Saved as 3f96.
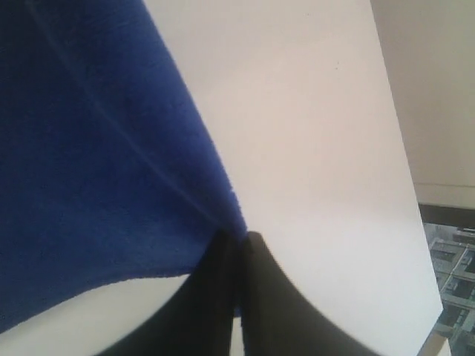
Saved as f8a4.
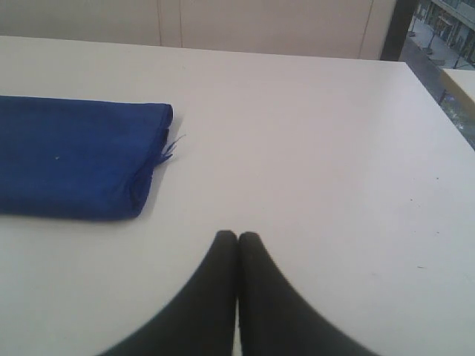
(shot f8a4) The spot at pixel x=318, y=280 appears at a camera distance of 0.29 m.
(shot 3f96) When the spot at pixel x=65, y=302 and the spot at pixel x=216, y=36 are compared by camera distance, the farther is the spot at pixel x=216, y=36.
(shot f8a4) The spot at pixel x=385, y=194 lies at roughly 0.38 m from the camera.
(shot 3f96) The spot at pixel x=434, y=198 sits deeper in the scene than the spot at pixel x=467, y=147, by 0.15 m.
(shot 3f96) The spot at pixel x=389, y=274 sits 0.45 m from the camera.
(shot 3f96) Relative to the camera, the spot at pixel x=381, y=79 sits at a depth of 0.45 m.
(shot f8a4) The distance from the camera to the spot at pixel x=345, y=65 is 0.67 m.
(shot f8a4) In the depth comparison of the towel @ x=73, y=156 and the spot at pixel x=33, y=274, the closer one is the spot at pixel x=33, y=274.
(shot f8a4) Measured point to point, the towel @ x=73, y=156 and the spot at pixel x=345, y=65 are 0.49 m apart.
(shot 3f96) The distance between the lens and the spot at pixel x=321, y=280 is 0.37 m.
